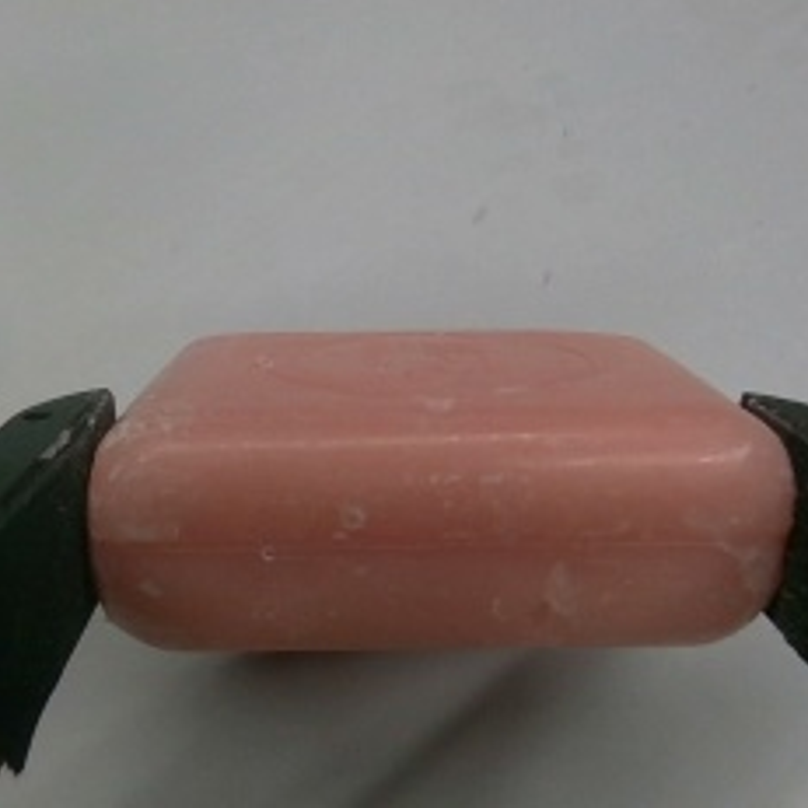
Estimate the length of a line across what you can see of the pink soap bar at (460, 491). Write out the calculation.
Physical span ≈ 6.9 cm
Edges: (92, 491), (792, 491)
Apparent span = 792 - 92 = 700 px
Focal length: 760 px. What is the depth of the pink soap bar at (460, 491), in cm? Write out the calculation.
Depth = focal length · physical span / apparent span = 760 · 6.9 / 700 = 7.5 cm
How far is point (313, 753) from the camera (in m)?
0.116
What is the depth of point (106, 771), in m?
0.114
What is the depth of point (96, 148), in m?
0.184
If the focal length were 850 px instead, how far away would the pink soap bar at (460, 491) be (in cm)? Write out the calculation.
Depth = focal length · physical span / apparent span = 850 · 6.9 / 700 = 8.4 cm
